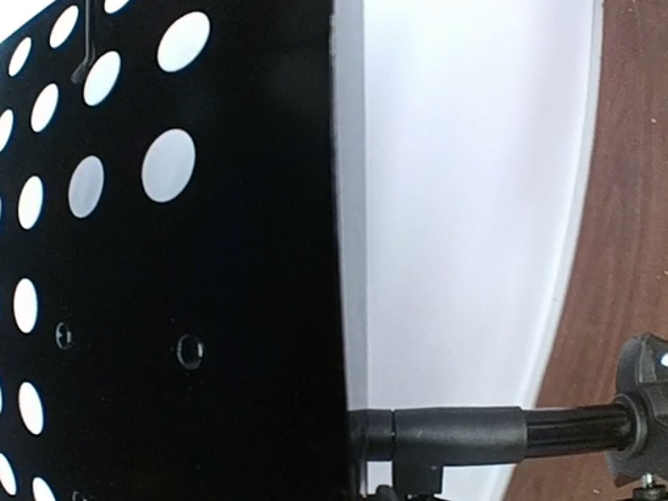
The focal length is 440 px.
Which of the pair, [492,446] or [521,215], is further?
[521,215]

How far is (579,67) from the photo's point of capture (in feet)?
1.83

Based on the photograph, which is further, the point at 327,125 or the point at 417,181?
the point at 417,181

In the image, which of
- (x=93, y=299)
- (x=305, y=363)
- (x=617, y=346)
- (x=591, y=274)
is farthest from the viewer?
(x=591, y=274)

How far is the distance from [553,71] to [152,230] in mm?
609

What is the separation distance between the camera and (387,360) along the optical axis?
18.64 inches

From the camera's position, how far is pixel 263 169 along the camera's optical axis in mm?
105

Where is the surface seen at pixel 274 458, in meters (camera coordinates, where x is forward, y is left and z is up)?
(0.099, 0.015, -0.050)

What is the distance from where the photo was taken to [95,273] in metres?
0.12

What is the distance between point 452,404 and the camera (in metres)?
0.50

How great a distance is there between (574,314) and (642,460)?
1.368 feet

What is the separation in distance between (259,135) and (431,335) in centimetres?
42.4

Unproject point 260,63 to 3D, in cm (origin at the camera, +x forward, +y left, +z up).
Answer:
(10.8, 1.9, 4.9)

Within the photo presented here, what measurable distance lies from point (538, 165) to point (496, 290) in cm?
17.7

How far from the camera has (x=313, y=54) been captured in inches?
4.00

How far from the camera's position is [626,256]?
0.44 metres

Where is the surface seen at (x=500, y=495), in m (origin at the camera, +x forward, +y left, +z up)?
(0.506, -0.225, -0.331)

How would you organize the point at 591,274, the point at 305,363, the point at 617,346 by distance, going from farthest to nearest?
1. the point at 591,274
2. the point at 617,346
3. the point at 305,363

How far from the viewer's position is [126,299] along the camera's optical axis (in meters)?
0.12

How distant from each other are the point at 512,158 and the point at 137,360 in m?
0.51

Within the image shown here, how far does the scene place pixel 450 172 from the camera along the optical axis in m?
0.49

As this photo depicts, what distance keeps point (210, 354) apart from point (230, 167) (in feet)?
0.16

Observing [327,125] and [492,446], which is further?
[492,446]
